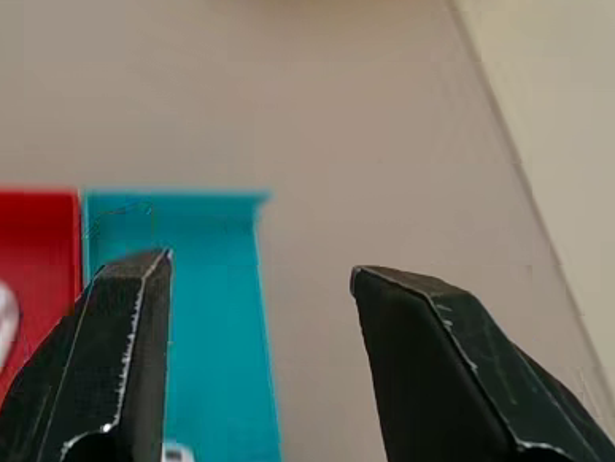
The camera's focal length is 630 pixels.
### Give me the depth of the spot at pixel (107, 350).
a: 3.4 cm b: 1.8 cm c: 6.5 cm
c

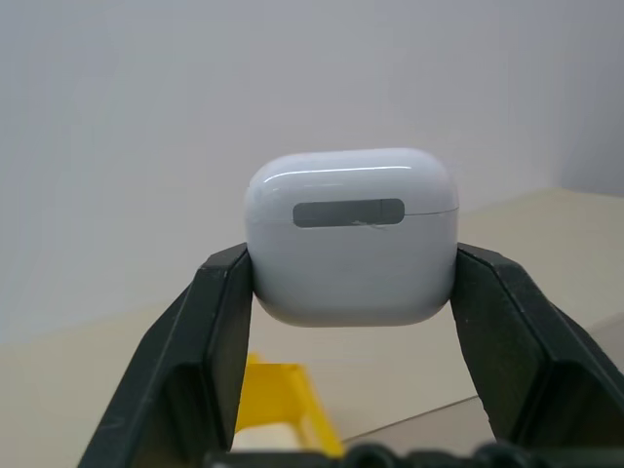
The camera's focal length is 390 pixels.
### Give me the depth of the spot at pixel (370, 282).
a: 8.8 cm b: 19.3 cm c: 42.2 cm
a

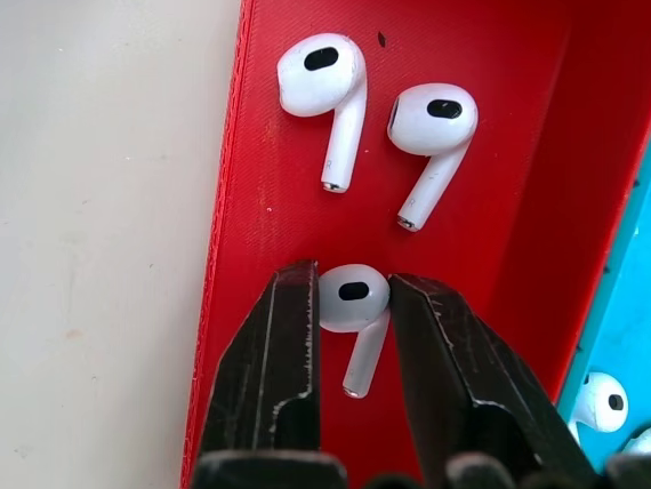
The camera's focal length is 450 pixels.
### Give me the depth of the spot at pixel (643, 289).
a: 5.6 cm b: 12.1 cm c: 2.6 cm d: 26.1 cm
b

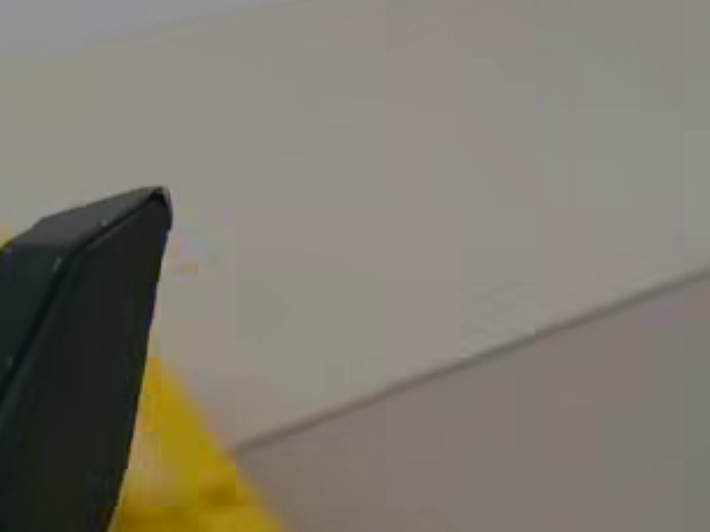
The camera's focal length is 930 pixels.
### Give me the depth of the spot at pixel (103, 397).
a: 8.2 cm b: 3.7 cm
a

